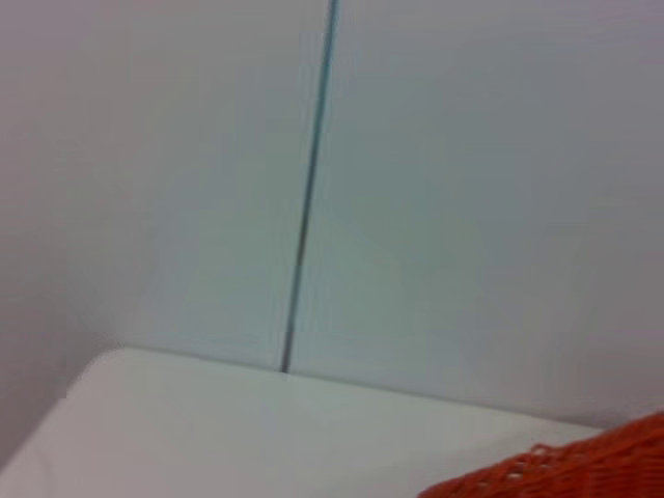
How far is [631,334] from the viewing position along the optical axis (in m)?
0.511

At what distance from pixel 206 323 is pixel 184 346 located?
0.031m

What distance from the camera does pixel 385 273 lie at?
19.96 inches

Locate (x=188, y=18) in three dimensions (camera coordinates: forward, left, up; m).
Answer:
(0.444, 0.095, 0.163)

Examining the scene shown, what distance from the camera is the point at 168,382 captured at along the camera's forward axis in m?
0.520

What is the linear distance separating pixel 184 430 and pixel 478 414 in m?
0.244

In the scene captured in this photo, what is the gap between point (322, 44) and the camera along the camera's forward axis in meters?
0.445

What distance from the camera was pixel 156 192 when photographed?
0.494 meters

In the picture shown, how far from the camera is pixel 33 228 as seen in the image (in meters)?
0.511

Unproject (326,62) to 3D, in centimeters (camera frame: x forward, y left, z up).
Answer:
(44.9, -0.1, 13.4)

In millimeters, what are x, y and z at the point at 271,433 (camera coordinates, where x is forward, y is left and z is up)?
(479, 41, -137)

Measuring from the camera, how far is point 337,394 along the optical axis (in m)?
0.535

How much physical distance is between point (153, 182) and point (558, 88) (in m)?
0.306

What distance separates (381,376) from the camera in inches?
21.36

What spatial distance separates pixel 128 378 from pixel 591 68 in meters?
0.420

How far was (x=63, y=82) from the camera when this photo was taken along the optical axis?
1.531 feet

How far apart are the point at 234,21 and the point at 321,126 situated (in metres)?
0.093

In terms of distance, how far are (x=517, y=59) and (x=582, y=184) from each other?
104 mm
